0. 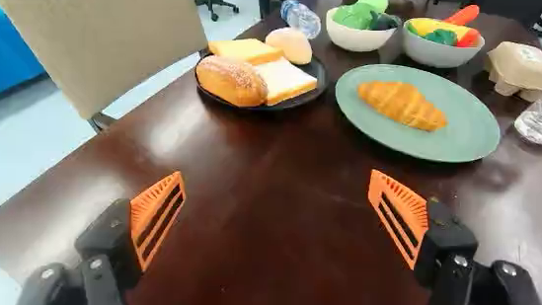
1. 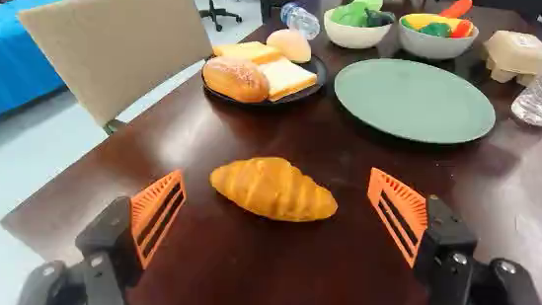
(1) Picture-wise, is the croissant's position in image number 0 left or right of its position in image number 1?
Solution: right
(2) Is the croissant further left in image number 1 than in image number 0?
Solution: yes
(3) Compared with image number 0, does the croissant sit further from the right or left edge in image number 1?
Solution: right
